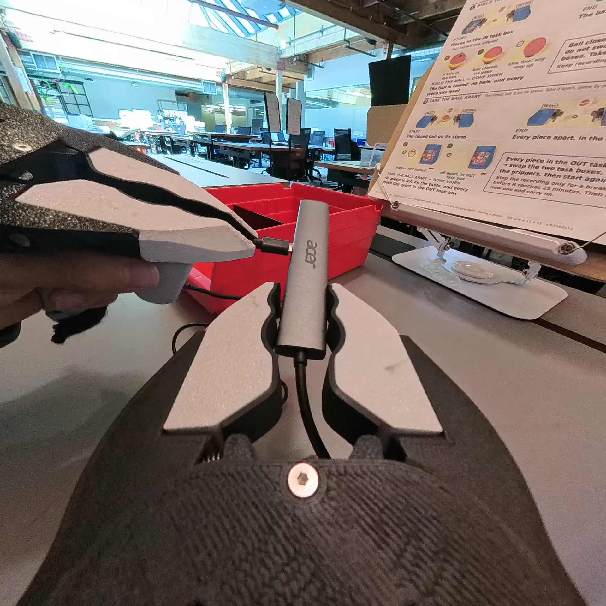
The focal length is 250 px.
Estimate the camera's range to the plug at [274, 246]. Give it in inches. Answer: 5.5
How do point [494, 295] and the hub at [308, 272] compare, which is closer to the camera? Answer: hub at [308, 272]
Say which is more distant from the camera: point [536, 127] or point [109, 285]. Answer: point [536, 127]
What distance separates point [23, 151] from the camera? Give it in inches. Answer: 4.2
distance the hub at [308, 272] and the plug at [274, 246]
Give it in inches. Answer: 1.0
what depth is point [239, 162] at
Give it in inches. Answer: 150.7
